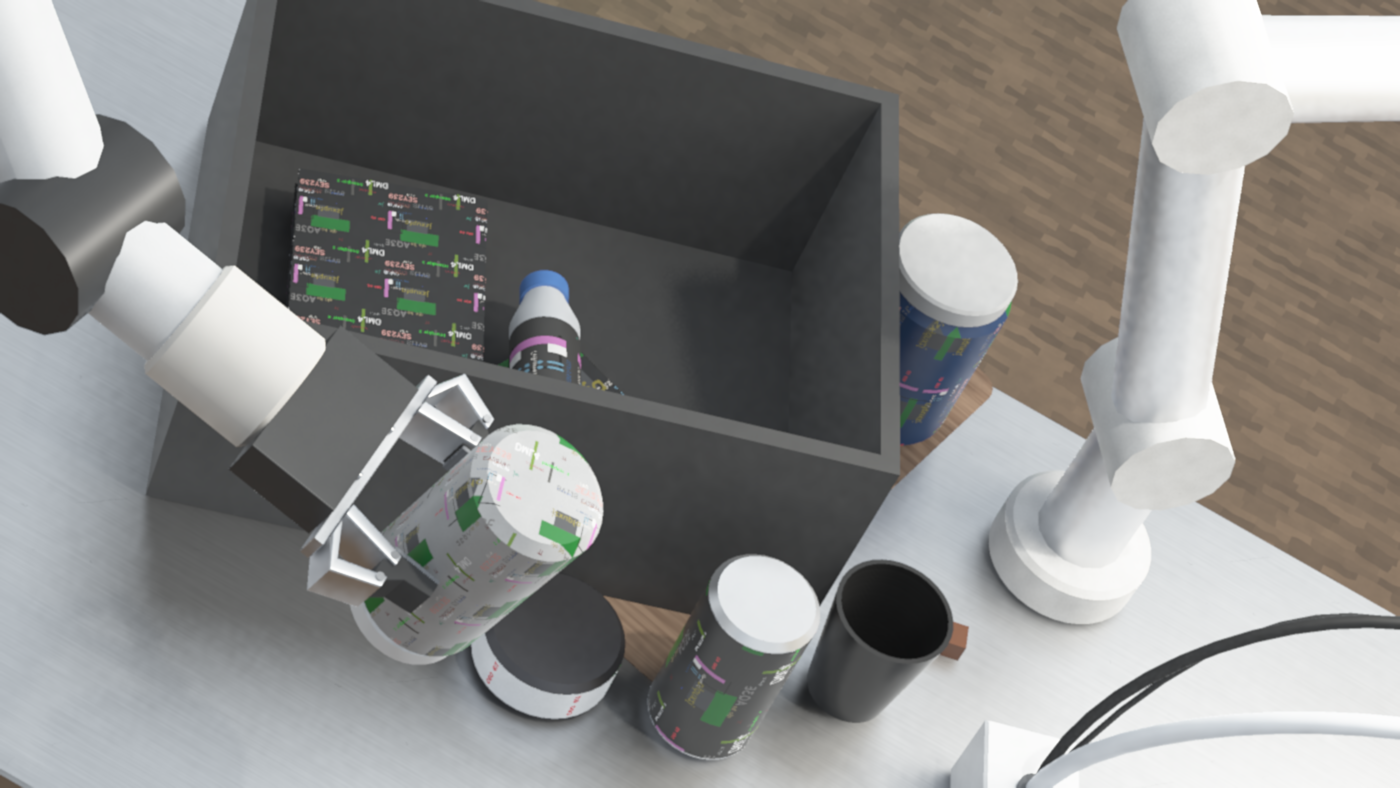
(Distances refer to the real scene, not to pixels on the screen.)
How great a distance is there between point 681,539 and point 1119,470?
26.2 centimetres

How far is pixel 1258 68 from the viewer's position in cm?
184.7

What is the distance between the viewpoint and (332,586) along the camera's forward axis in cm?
172.4

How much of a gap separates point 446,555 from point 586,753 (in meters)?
0.356

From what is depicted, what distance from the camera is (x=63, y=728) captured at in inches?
77.14

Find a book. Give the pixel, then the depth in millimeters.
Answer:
(389, 262), 2178 millimeters

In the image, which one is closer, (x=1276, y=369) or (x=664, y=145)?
(x=664, y=145)

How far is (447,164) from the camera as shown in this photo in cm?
226.9

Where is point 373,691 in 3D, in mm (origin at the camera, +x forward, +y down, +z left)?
(2038, 169, 185)

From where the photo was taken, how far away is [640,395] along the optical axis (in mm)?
2231

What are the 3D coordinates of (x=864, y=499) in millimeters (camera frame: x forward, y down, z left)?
(2050, 60, -94)

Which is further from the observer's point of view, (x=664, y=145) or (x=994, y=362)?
(x=994, y=362)

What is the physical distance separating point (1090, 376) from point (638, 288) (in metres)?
0.309

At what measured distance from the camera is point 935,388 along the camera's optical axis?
2226 millimetres

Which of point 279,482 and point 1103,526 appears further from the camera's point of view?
point 1103,526

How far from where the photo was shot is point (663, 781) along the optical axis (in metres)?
2.064

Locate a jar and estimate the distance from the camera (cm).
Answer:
(486, 541), 170.9 cm

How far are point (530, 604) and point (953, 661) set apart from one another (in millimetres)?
282

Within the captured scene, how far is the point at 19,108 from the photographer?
169.4 centimetres
